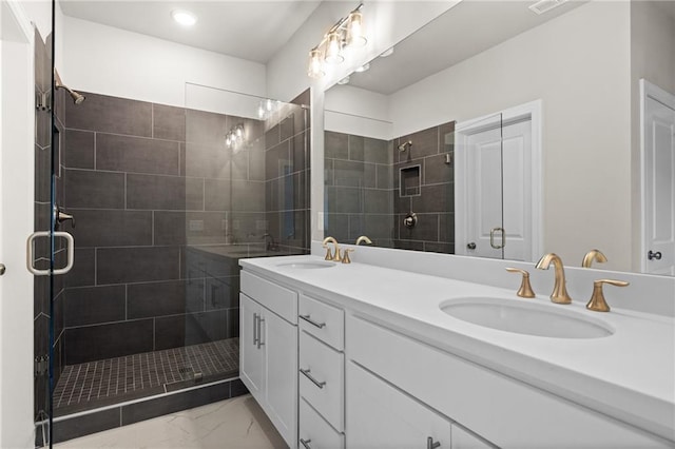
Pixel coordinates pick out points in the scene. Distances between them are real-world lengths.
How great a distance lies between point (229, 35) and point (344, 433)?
9.49 ft

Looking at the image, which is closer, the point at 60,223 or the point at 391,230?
the point at 391,230

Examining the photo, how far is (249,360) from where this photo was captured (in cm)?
201

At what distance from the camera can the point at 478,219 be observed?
140cm

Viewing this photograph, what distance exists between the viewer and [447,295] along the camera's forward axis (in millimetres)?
1116

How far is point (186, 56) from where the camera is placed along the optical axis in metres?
2.93

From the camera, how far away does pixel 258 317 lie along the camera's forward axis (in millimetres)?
1849

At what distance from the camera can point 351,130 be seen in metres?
2.13

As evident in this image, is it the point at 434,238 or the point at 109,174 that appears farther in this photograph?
the point at 109,174

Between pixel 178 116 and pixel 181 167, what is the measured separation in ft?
1.40

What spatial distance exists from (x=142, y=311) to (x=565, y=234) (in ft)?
9.57

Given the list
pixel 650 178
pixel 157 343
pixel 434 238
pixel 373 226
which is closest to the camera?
pixel 650 178

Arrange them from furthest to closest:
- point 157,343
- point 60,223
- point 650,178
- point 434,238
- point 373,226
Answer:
1. point 157,343
2. point 60,223
3. point 373,226
4. point 434,238
5. point 650,178

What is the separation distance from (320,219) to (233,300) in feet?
2.78

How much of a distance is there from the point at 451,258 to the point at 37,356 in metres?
1.67

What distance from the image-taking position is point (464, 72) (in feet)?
4.73

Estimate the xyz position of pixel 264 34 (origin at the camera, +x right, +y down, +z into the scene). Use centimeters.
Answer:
(-59, -152, 276)

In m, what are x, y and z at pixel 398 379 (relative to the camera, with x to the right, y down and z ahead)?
(0.16, 0.40, 0.90)

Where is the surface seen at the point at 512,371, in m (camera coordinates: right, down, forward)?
(0.33, 0.28, 0.65)

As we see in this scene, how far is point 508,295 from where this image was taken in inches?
44.1

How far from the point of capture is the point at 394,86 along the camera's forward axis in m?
1.81

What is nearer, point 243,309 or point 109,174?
point 243,309

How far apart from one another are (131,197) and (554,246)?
286 centimetres
